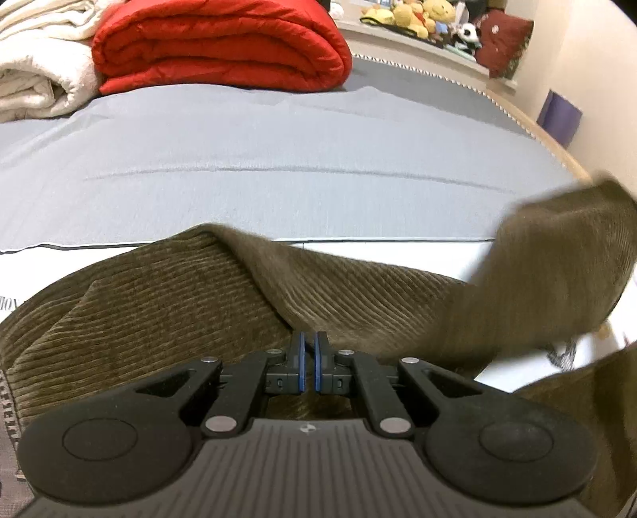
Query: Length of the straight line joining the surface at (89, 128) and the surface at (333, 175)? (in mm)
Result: 463
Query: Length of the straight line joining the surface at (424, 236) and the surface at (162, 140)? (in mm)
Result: 395
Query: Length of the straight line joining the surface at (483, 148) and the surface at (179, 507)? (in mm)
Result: 753
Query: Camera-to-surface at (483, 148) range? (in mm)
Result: 567
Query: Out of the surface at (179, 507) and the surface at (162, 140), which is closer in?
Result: surface at (179, 507)
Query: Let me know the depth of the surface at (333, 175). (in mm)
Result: 377
